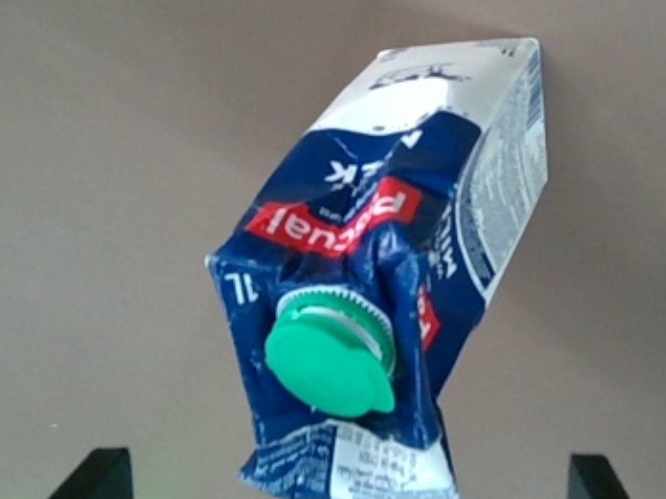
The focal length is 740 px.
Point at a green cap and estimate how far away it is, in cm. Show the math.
Location: (332, 352)
Edges: (266, 352), (395, 352)
Apparent size = 395 − 266 = 129 px
True size ≈ 3.2 cm
Distance = focal length × true size ÷ apparent size = 740 × 3.2 ÷ 129 = 18.4 cm
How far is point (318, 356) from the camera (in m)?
0.173
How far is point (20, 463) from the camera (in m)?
0.580
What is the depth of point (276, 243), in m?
0.191
